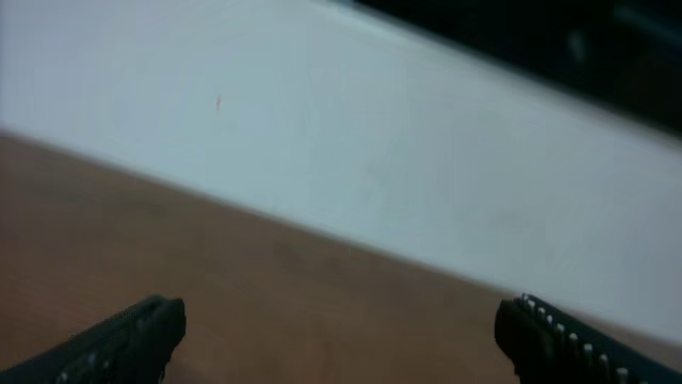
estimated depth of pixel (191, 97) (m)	0.57
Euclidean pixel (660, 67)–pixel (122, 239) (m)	0.87
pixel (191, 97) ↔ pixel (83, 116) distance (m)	0.19
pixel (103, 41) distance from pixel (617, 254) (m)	1.01
